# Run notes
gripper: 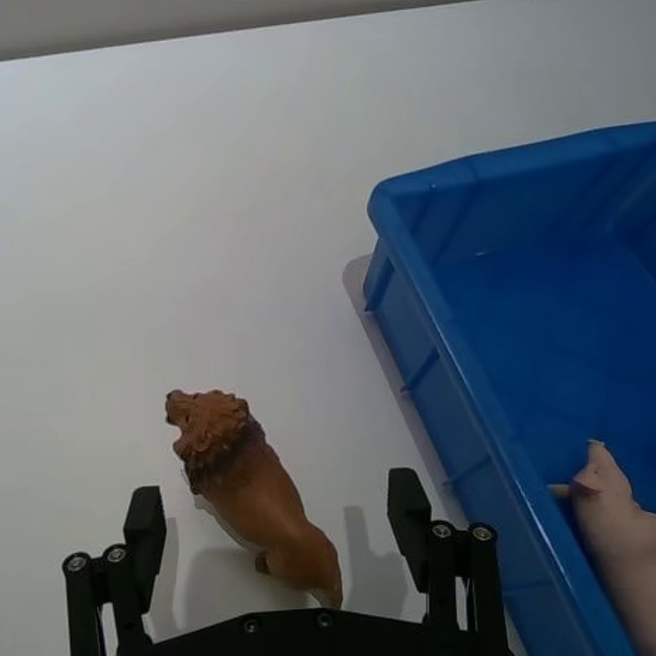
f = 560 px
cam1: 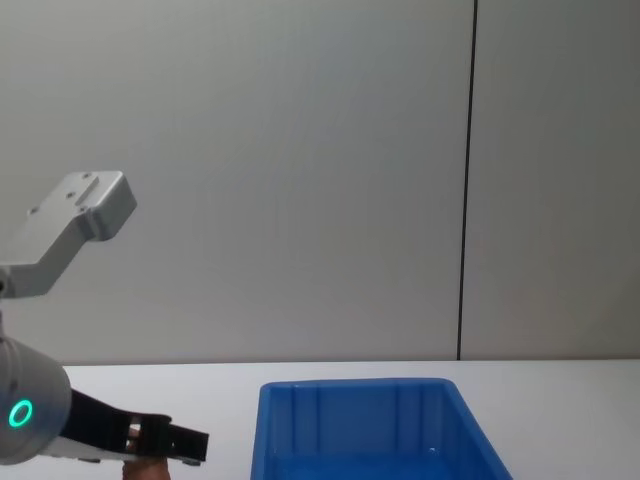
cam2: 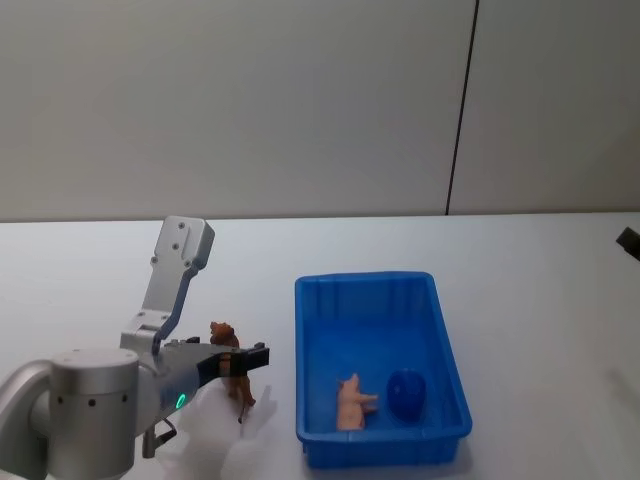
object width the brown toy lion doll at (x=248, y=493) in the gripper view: 3.1 centimetres
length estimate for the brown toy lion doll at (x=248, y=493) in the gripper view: 8.3 centimetres
